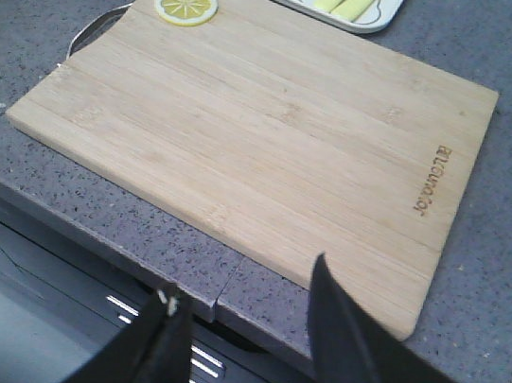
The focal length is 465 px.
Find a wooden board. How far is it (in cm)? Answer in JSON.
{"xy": [270, 131], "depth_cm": 36.6}
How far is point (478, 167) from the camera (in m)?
0.377
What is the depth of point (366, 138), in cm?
36.7
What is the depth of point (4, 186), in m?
0.348
